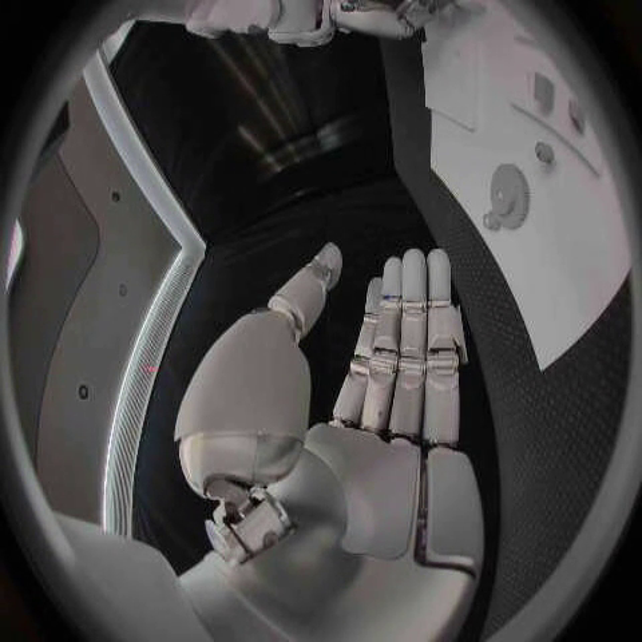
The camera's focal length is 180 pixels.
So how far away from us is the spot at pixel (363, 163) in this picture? Approximately 102.6 centimeters
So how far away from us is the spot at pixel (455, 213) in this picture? Approximately 25.3 centimeters
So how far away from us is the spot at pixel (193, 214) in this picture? Approximately 159.3 centimeters
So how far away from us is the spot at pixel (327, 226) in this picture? Approximately 112.3 centimeters
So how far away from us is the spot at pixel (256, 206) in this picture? Approximately 146.5 centimeters
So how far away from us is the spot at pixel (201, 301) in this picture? Approximately 150.1 centimeters
